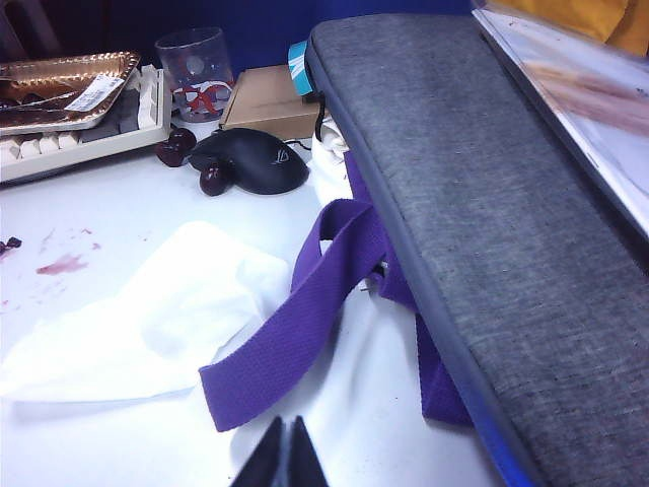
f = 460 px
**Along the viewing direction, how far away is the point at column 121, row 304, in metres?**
0.310 metres, roughly.

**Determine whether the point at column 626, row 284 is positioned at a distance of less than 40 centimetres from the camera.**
Yep.

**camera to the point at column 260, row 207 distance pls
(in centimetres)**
Roughly 38.8 centimetres from the viewpoint.

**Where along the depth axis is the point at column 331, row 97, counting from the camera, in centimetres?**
28.8 centimetres or so.

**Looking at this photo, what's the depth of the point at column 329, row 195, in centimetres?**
Roughly 30.6 centimetres from the viewpoint.

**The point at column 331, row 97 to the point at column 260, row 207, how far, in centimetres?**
My estimate is 13.1 centimetres.

